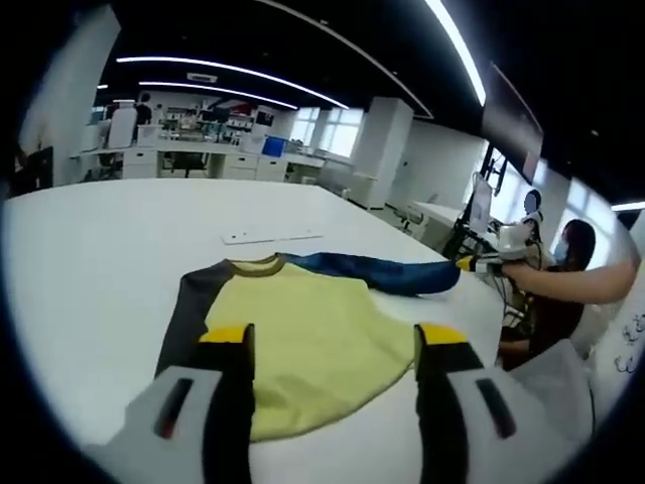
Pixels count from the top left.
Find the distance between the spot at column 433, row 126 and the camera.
The depth is 453.5 cm.
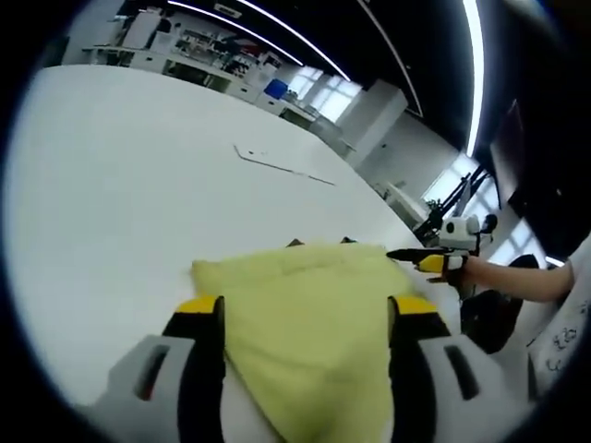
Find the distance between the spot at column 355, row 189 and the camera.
The depth is 68.1 cm.
